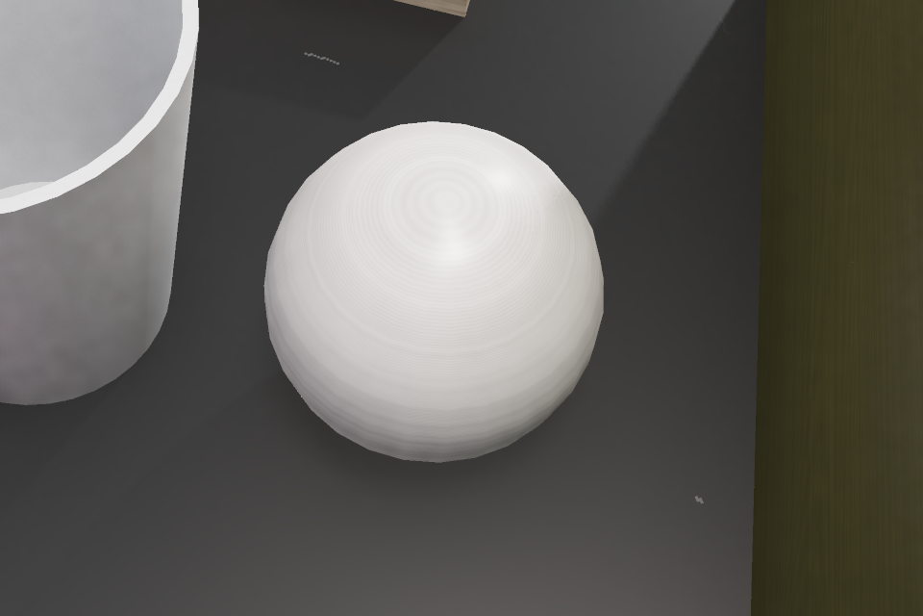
> need distance the ball seen at [434, 292] to the point at [274, 248]
Give it in centimetres. Digits only.
4.3
> need distance the point at [73, 279] to the point at [7, 227]
Give it in centimetres. Digits only.
3.3
> need distance the point at [318, 191] to the point at [820, 581]
Give it in centimetres. Digits only.
12.7
> need distance the point at [789, 73] to the point at [135, 548]
Give it in centimetres. Digits only.
19.5
> Estimate the camera's range to the point at [73, 279]. Give it in centimetres. Digits only.
32.3
> Checking: how far is the point at [789, 73] from my camera right now in centimetres? Digits only.
40.8
> Is it the case that the point at [274, 248] is closer to the camera than the point at [7, 227]? (Y/N)
N
> depth from camera for the ball seen at [434, 292]
Give it in centimetres. Digits only.
32.3
